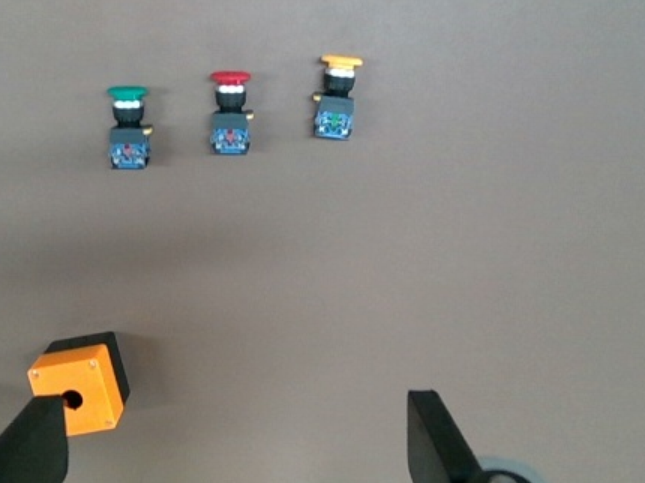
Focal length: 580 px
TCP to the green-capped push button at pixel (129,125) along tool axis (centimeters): 40.6
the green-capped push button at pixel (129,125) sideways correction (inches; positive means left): 4.9
